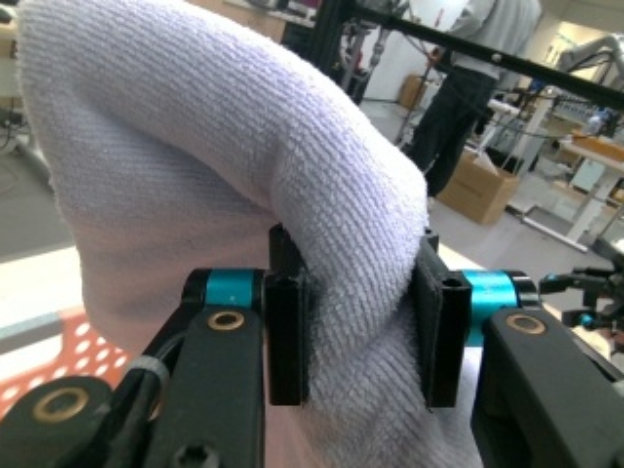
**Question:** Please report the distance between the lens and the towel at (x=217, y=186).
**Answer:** 99 mm

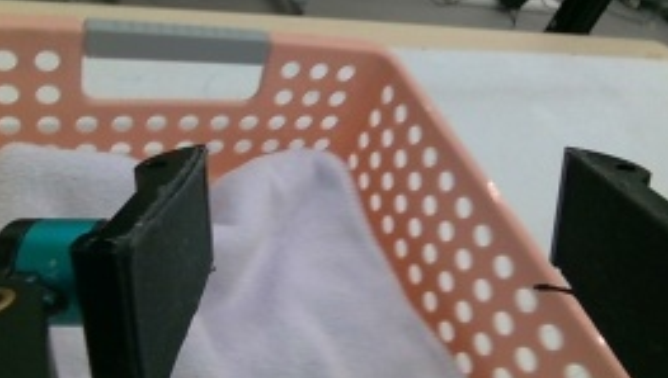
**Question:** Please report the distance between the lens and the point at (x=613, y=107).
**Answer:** 518 mm

